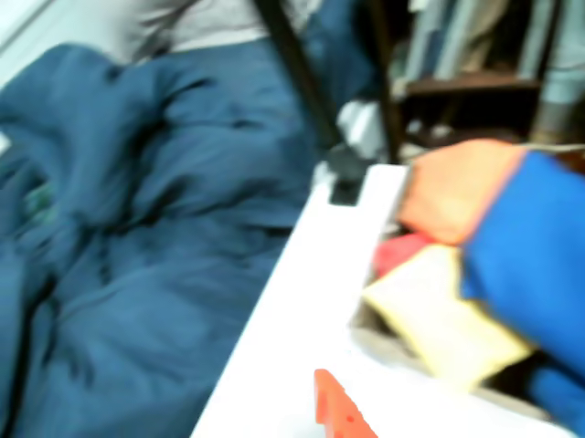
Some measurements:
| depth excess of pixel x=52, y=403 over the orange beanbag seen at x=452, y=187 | 18.1 centimeters |
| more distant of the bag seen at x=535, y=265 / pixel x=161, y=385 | pixel x=161, y=385 |
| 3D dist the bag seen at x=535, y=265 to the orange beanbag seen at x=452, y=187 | 5.7 centimeters |
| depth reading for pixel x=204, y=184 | 43.5 centimeters |
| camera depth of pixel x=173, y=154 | 46.2 centimeters |
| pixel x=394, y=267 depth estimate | 19.5 centimeters |
